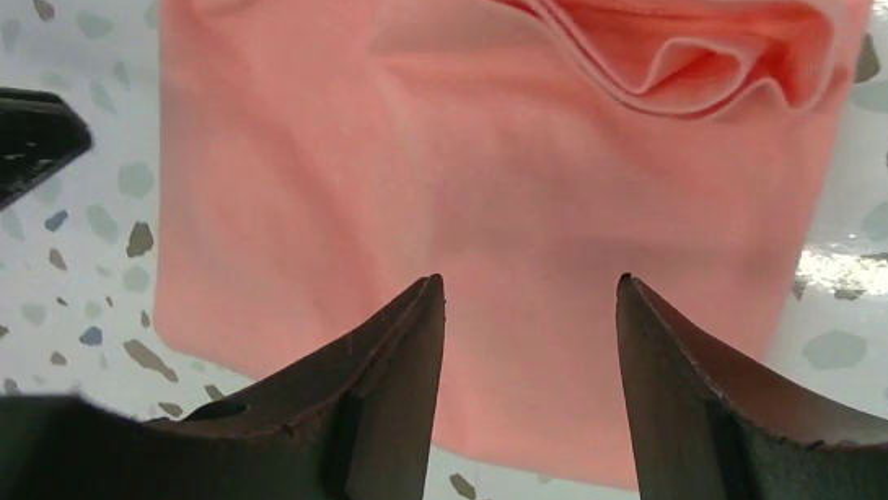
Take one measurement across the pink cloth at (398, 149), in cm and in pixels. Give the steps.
Actual size: about 22.4 cm
Edges: (163, 149), (830, 149)
Size in pixels = 830 - 163 = 667 px
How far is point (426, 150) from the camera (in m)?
0.202
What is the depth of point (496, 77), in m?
0.193
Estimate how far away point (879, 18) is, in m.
0.184
